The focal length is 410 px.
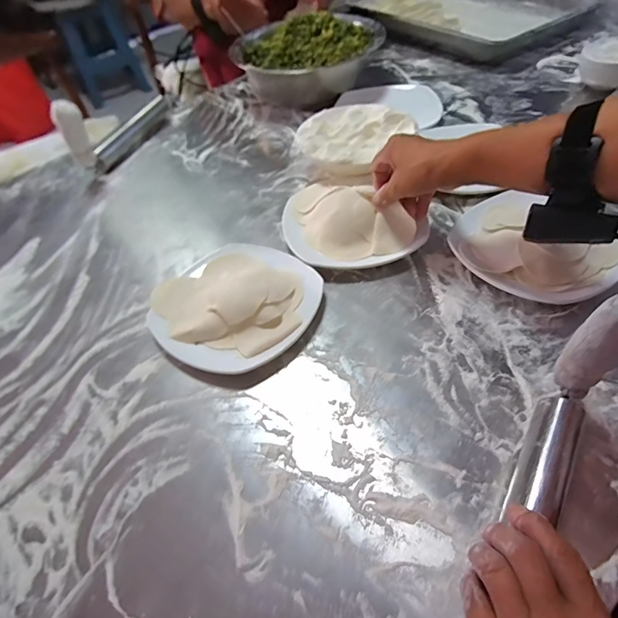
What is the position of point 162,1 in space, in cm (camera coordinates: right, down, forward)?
(-33.6, -70.2, 102.5)

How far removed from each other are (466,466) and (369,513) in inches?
3.69

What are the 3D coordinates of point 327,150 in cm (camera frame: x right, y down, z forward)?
(2.7, -21.7, 59.4)

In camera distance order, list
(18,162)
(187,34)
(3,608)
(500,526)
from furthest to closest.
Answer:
1. (187,34)
2. (18,162)
3. (3,608)
4. (500,526)

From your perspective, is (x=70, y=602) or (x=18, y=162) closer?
(x=70, y=602)

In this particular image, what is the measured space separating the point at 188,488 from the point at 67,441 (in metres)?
0.14

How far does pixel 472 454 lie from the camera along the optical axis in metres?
0.34

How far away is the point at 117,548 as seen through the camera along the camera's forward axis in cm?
31.7

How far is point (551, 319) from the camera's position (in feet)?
1.41

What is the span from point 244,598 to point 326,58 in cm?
84.7

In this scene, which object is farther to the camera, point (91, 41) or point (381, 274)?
point (91, 41)

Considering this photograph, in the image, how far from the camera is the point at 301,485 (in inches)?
13.17

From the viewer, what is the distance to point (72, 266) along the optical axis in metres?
0.57

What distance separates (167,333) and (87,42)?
100.51 inches

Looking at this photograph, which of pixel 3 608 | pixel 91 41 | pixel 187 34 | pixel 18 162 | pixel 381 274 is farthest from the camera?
pixel 91 41

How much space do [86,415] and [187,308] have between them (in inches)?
5.96

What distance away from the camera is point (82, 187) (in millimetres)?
701

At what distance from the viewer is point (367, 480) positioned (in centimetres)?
33.3

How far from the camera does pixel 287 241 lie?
0.54m

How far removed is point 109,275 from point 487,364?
0.48 metres

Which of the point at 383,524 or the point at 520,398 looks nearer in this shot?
the point at 383,524

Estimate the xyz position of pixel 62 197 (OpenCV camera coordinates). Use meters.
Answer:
(-0.400, -0.177, 0.689)

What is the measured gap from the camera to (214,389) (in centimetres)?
41.0
